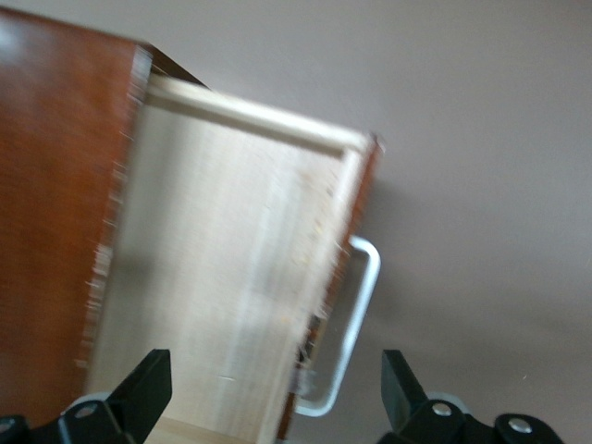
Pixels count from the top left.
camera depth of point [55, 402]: 26.6 centimeters
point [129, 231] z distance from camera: 33.2 centimeters
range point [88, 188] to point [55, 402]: 16.4 centimeters
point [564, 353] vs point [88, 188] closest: point [88, 188]
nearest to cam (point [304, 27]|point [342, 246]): point [342, 246]
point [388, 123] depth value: 42.4 centimeters
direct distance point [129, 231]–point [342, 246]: 20.1 centimeters
